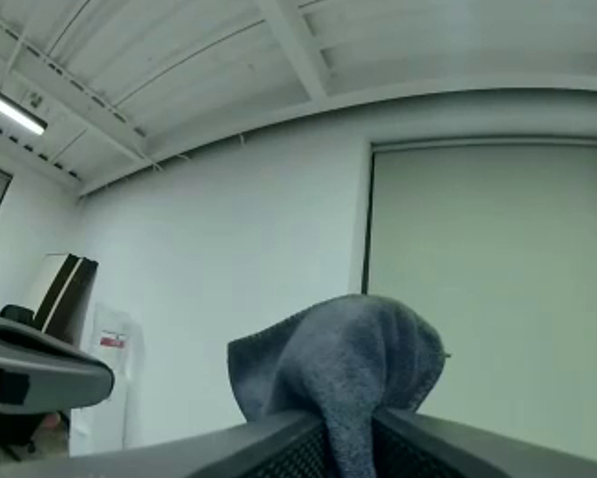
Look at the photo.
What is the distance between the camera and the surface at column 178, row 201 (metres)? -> 2.232 metres
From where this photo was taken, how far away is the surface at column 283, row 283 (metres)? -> 1.418 metres
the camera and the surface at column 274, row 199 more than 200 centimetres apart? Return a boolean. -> false
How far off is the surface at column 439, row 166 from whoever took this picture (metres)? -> 1.426 metres
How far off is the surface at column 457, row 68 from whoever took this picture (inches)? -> 47.2 inches
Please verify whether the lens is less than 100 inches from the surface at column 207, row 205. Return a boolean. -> true
